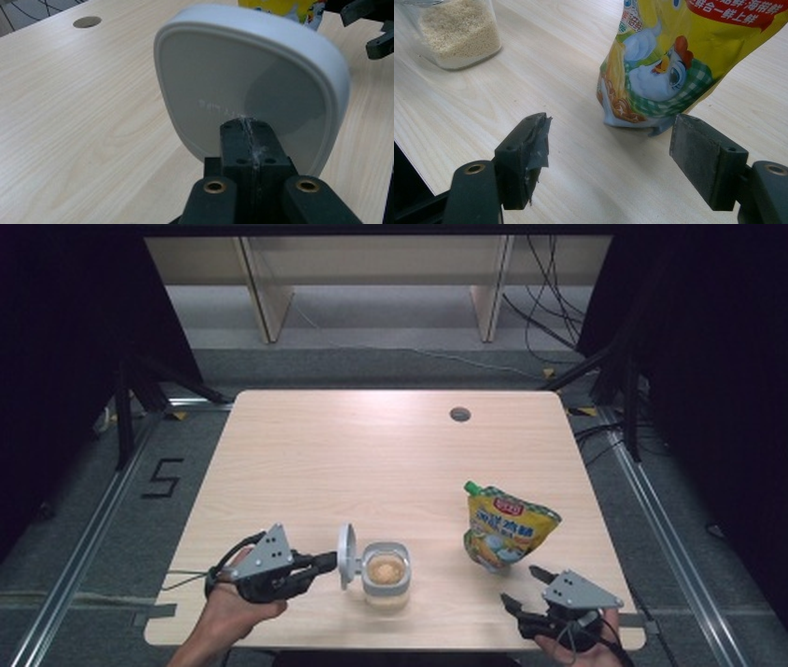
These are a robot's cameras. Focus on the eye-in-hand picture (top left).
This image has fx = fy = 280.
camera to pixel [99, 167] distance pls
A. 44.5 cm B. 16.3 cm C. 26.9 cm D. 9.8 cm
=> C. 26.9 cm
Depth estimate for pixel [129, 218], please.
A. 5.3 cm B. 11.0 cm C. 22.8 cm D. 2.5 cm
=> C. 22.8 cm
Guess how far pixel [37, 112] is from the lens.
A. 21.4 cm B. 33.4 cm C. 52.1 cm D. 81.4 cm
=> B. 33.4 cm
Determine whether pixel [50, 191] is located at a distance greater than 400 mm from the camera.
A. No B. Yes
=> A. No
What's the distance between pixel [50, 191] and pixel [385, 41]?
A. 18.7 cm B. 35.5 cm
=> B. 35.5 cm
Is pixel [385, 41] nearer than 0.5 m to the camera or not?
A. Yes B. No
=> A. Yes
